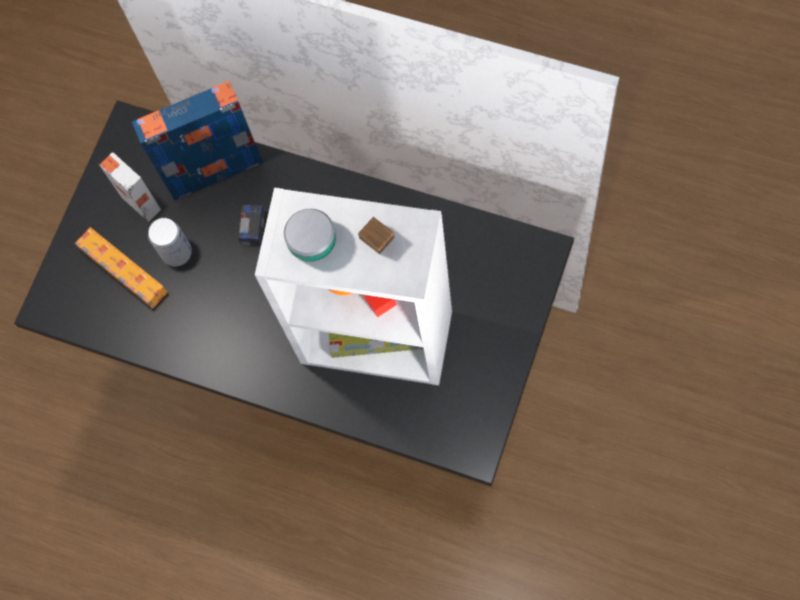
Input: If I'm looking through this camera, how far away is the can at pixel (169, 241)? Answer in a sentence.
Output: It's roughly 2.69 m from the lens.
Input: If I'm looking through this camera, how far away is the box at pixel (121, 268)? Answer in a sentence.
Output: It's roughly 2.77 m from the lens.
Input: If I'm looking through this camera, how far away is pixel (315, 341)? Answer in a sentence.
Output: It's roughly 2.71 m from the lens.
Input: If I'm looking through this camera, how far away is pixel (767, 371)? Answer in a sentence.
Output: It's roughly 3.60 m from the lens.
